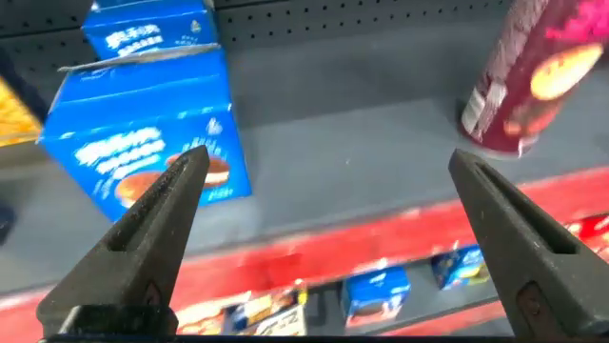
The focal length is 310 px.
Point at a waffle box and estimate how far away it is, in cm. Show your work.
Position in the image: (140, 109)
Endpoints: (49, 154), (232, 117)
Size in pixels = sqrt((232 - 49)^2 + (154 - 117)^2) = 187 px
Actual size: about 10.8 cm
Depth = focal length * actual size / size in pixels = 310 * 10.8 / 187 = 17.9 cm
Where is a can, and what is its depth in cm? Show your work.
Position in the image: (548, 49)
Endpoints: (494, 50), (574, 87)
Size in pixels = sqrt((574 - 494)^2 + (87 - 50)^2) = 88 px
Actual size: about 6.1 cm
Depth = focal length * actual size / size in pixels = 310 * 6.1 / 88 = 21.5 cm
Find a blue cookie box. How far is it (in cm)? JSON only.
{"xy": [129, 27], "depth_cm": 28.5}
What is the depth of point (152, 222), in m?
0.086
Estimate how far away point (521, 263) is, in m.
0.082
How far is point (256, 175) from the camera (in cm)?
26.7
